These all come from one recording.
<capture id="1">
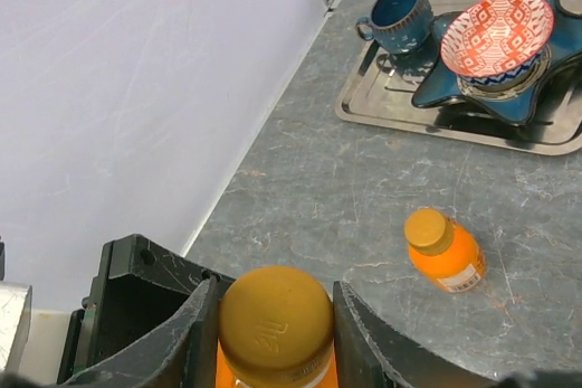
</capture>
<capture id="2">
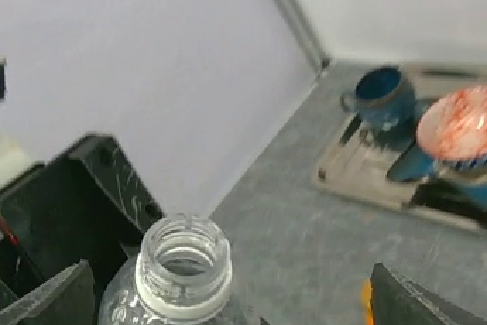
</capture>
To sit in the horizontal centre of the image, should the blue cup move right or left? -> left
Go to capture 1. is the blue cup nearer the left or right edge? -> right
